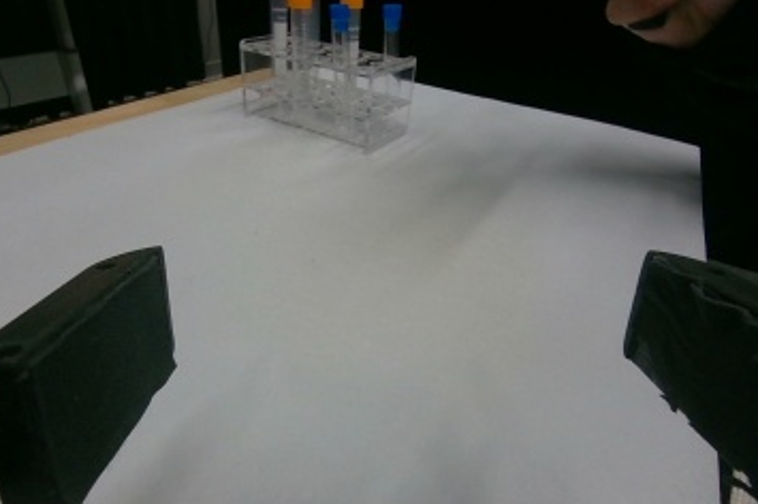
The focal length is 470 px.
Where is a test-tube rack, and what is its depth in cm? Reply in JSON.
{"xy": [327, 95], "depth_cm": 44.1}
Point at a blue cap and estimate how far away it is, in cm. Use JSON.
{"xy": [340, 20], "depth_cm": 39.2}
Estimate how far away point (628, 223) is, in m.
0.348
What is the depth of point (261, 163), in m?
0.395
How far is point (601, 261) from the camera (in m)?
0.304
